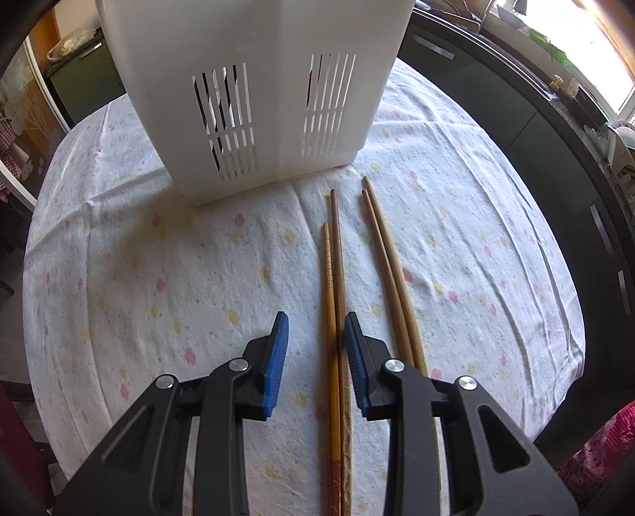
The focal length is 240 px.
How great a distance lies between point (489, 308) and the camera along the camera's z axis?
14.9cm

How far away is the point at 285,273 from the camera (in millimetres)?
144

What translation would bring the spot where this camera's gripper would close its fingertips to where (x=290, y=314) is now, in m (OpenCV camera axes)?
(-0.014, -0.004, 0.006)

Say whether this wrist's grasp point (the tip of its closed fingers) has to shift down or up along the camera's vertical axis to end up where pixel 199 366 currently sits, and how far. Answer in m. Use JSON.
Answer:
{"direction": "down", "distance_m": 0.026}

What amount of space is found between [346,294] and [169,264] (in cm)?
11.4

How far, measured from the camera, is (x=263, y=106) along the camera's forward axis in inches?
4.01

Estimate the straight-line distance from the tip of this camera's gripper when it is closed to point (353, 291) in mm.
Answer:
31

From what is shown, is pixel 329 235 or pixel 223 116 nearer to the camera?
pixel 223 116

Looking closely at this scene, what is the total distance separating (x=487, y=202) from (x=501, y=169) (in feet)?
0.265

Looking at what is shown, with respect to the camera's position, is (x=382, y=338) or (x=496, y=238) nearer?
(x=382, y=338)

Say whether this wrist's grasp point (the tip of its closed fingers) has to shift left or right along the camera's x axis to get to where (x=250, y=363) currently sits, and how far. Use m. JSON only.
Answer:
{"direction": "left", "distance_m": 0.022}

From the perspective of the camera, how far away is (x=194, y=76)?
0.071 metres

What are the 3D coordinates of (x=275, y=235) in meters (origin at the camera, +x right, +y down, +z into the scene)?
(-0.025, -0.015, 0.150)

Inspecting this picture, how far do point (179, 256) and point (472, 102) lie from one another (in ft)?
2.194

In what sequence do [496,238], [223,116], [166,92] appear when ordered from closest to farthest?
[166,92], [223,116], [496,238]

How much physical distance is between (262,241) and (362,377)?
0.339 ft

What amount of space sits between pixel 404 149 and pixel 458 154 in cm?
7.0

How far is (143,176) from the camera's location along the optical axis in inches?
6.34

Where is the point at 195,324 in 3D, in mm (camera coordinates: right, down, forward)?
(-71, 37, 128)

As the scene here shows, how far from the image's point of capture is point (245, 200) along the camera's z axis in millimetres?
157

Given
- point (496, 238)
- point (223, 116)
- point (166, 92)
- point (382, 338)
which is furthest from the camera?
point (496, 238)

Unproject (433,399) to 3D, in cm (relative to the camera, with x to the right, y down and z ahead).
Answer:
(3.7, 4.4, 6.1)

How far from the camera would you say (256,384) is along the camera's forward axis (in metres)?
0.069

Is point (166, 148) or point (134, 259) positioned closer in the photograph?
point (166, 148)

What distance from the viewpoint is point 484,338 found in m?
0.140

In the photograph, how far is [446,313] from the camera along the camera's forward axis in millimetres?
145

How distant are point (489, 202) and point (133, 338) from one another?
0.310m
